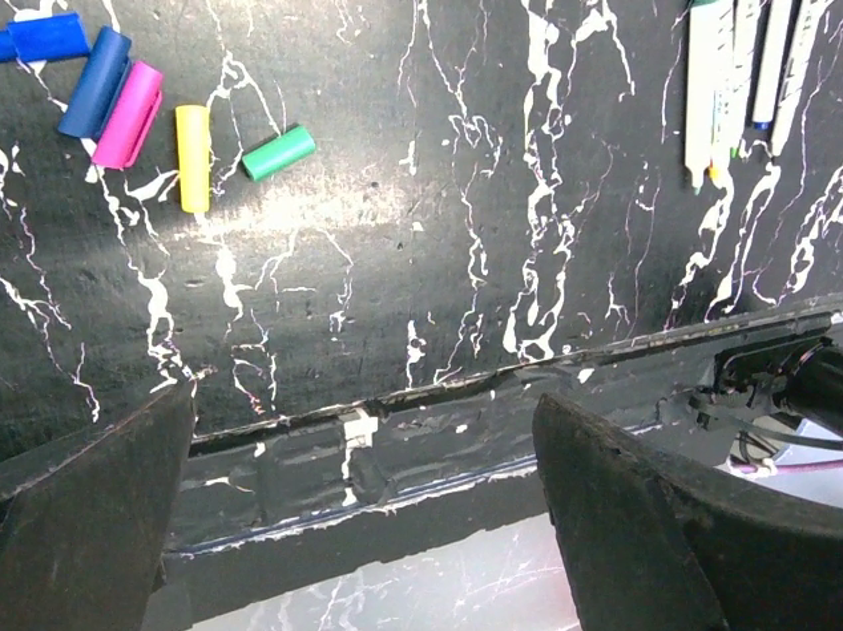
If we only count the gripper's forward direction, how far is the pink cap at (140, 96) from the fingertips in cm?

Approximately 12.2 centimeters

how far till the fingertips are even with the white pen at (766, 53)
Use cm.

Approximately 24.8 centimeters

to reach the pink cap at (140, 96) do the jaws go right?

No

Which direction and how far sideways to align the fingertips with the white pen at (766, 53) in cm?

Right: 22.9 centimeters

